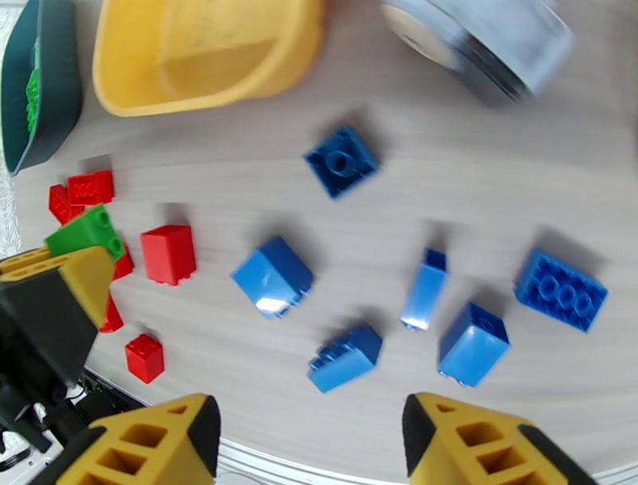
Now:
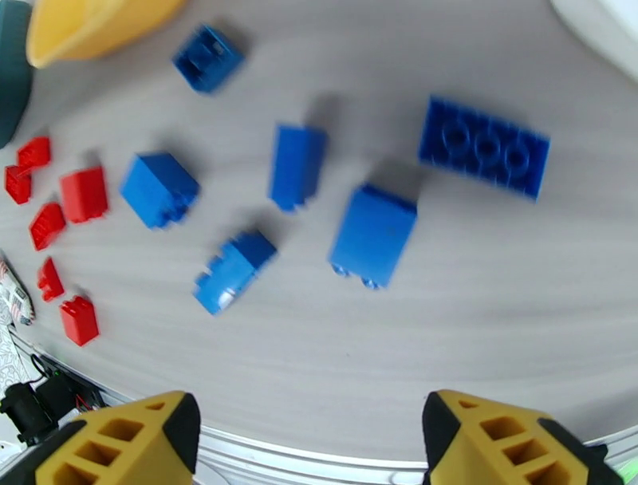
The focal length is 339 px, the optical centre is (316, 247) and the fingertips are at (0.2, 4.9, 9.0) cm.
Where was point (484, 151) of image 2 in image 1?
[562, 297]
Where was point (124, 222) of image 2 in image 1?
[214, 285]
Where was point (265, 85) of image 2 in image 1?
[397, 201]
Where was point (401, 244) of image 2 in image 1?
[492, 362]
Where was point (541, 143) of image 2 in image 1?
[600, 293]
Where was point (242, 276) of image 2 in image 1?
[363, 371]
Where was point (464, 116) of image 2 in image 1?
[558, 272]
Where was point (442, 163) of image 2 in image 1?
[533, 303]
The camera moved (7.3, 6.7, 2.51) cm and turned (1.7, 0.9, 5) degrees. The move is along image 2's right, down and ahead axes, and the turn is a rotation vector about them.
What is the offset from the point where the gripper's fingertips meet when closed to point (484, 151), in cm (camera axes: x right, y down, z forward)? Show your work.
In image 1: (562, 297)
Lens distortion: too large to triangulate
Estimated depth ≈ 13.6 cm
Right of the camera ≈ 7.7 cm
Down from the camera ≈ -4.4 cm
From the fingertips = (right, down, depth) − fingertips = (7.7, -4.4, 13.6) − (0.2, 4.9, 9.0) = (7.5, -9.3, 4.6) cm
Between the fingers? no
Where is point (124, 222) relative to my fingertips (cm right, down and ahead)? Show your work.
In image 1: (214, 285)
Lens distortion: too large to triangulate
Estimated depth ≈ 23.7 cm
Right of the camera ≈ -15.4 cm
Down from the camera ≈ -2.0 cm
From the fingertips = (right, down, depth) − fingertips = (-15.4, -2.0, 23.7) − (0.2, 4.9, 9.0) = (-15.6, -6.9, 14.7) cm
Between the fingers? no
